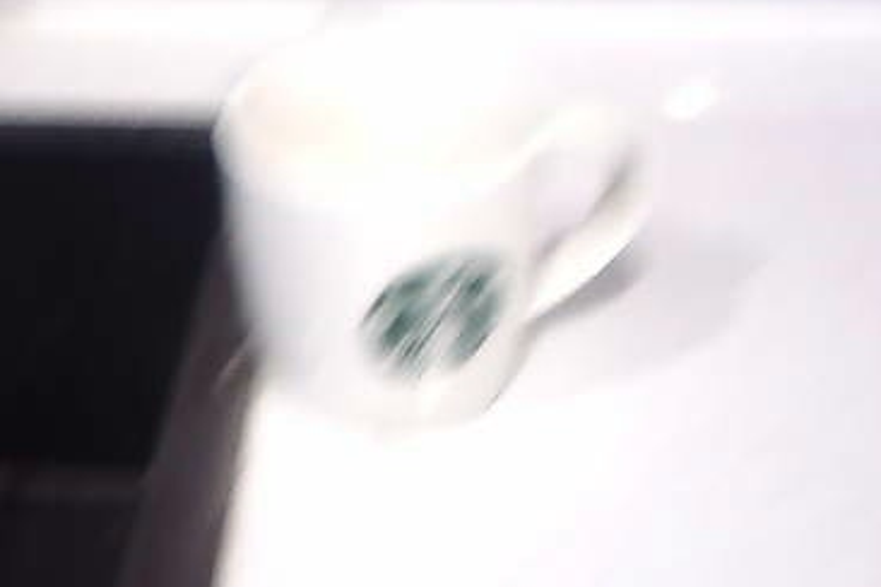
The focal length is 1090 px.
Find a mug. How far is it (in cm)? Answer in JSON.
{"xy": [398, 265], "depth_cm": 26.9}
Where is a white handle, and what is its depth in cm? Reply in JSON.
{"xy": [581, 131], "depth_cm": 31.1}
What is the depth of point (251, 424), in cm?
32.0
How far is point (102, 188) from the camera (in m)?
0.455
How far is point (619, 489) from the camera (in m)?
0.295
